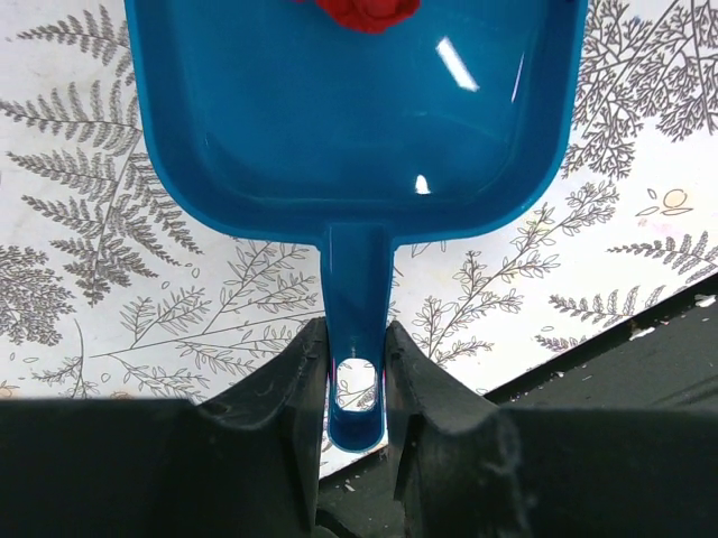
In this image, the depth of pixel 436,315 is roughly 189 millimeters.
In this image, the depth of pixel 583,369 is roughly 194 millimeters.
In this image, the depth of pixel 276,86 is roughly 139 millimeters.
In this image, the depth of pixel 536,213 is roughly 165 millimeters.
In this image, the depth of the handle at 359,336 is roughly 139 millimeters.
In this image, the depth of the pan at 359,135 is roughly 143 millimeters.
